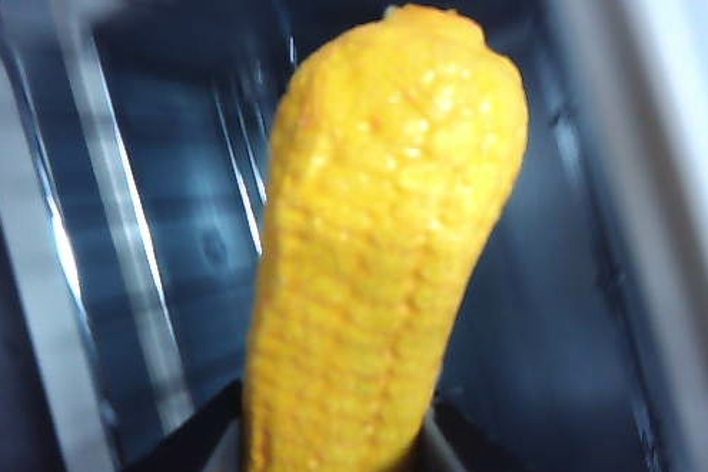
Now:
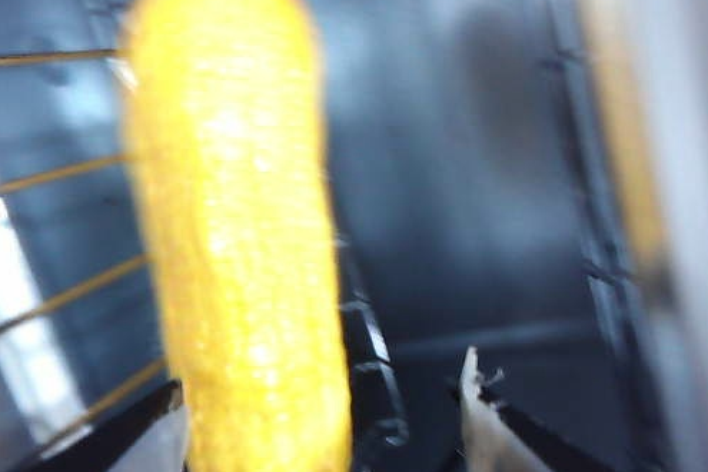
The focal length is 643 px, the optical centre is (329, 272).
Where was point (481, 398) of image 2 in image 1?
on the gripper
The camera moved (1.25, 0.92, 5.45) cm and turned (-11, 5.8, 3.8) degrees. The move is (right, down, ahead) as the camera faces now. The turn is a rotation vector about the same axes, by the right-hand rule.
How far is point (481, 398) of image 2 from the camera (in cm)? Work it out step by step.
Same point in image 1: it moves with the camera, so can't triangulate
Depth by eye ≈ 10.1 cm
